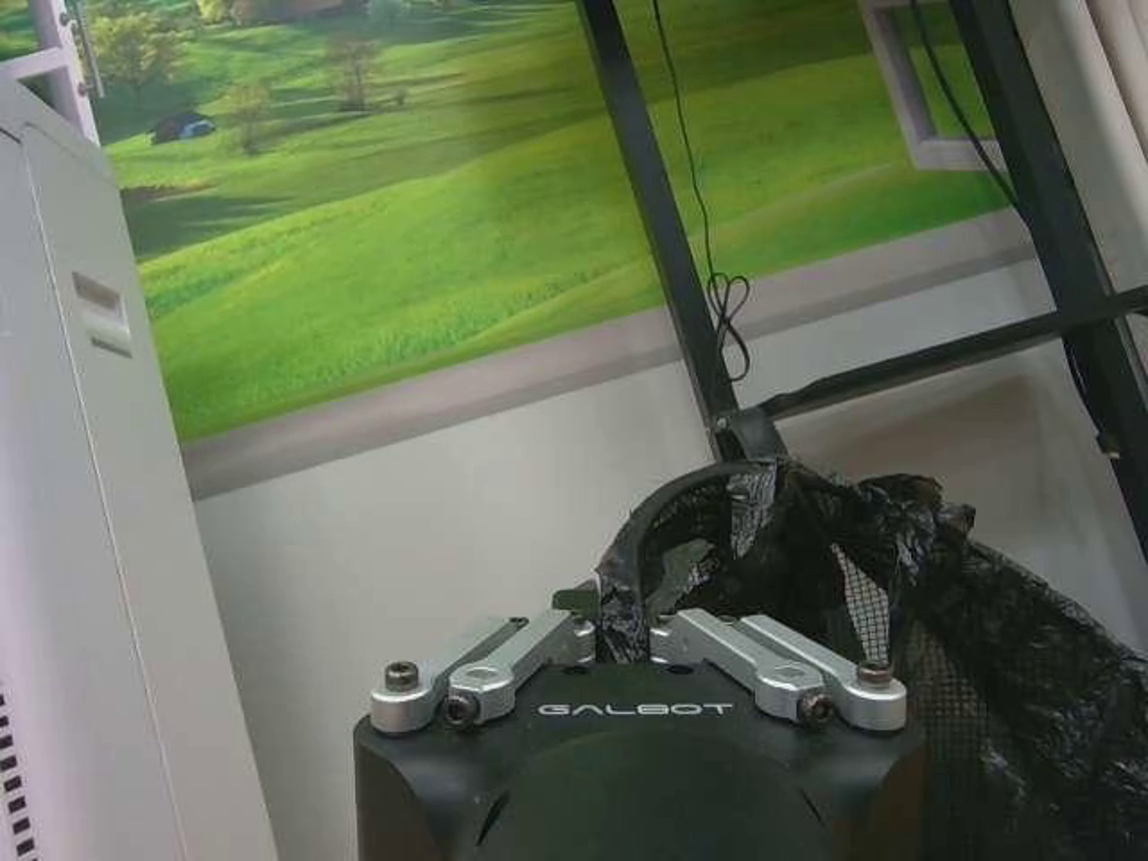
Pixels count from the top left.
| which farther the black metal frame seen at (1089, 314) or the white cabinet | black metal frame |
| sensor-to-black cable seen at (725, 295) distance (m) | 0.955 |
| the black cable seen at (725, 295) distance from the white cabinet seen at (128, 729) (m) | 0.807 |
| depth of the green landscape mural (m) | 1.047 |
